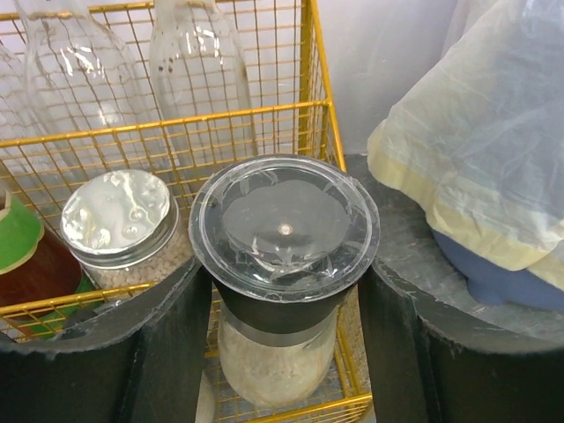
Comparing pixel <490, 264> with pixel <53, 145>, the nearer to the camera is pixel <53, 145>.
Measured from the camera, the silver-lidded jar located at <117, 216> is 8 inches away.
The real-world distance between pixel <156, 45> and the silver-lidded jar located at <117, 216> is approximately 4 inches.
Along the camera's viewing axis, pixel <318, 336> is 6 inches out.
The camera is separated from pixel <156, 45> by 8 inches.
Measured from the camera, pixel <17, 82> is 8 inches away.
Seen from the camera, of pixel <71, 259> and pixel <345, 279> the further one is pixel <71, 259>.
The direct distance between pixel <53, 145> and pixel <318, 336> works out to 7 inches.
